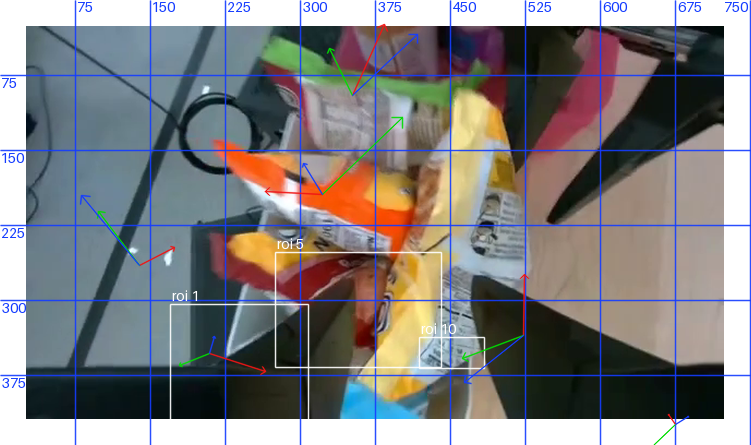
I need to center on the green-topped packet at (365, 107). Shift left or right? left
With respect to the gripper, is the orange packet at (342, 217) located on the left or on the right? left
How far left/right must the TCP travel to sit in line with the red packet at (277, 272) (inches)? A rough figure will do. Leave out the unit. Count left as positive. 2
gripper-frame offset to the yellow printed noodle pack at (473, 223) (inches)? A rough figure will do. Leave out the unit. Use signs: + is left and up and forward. (-1, 1, 1)
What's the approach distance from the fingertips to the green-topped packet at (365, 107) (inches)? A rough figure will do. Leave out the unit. 3
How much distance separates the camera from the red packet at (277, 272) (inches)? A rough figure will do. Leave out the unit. 6
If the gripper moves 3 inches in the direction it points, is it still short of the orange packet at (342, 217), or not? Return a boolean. False
